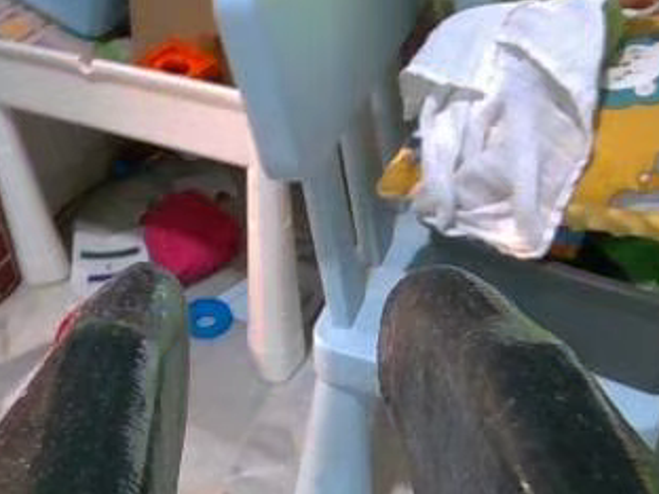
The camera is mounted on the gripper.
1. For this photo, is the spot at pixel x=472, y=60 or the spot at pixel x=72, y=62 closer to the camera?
The spot at pixel x=472, y=60.
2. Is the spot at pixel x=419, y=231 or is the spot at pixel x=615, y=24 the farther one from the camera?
The spot at pixel x=419, y=231 is further.
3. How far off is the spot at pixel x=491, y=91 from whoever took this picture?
The depth is 0.680m.
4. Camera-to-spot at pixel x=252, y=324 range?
Looks like 1.087m.
